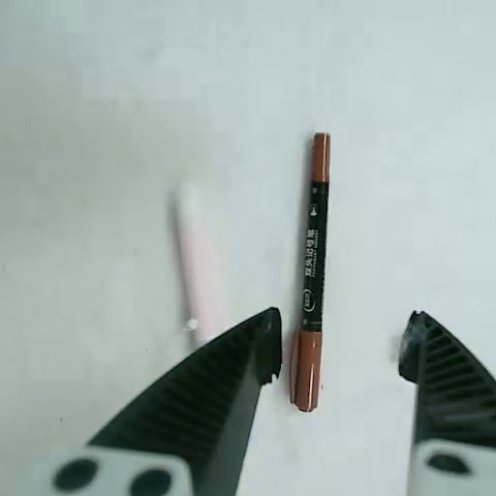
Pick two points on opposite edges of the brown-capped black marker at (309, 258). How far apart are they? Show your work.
Physical size ≈ 14.5 cm
Edge pixels: (303, 411), (315, 135)
Size in pixels = √((315 − 303)² + (411 − 135)²) = 276 px
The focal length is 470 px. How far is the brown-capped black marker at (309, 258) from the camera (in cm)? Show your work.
Depth = focal length × physical size ÷ size in pixels = 470 × 14.5 ÷ 276 = 24.7 cm
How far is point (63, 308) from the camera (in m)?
0.229
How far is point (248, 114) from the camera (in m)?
0.243
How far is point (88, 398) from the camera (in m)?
0.232
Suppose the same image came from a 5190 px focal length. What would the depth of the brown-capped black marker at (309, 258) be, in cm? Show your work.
Depth = focal length × physical size ÷ size in pixels = 5190 × 14.5 ÷ 276 = 272.7 cm
